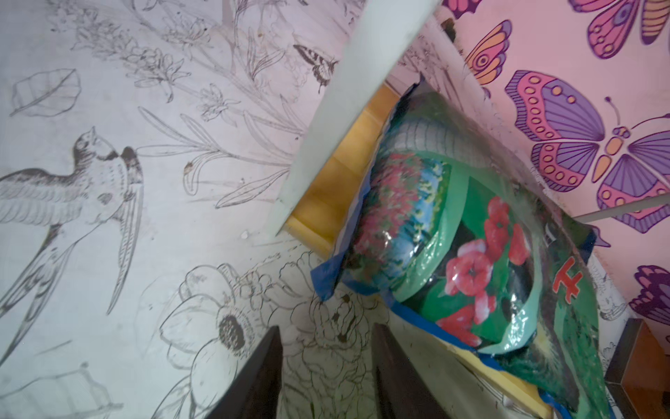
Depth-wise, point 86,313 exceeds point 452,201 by 2.1 centimetres.
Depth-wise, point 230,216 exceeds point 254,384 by 12.8 centimetres.
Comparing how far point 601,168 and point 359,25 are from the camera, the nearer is point 359,25.
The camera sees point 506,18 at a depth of 40.2 centimetres.
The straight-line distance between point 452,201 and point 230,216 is 16.2 centimetres.
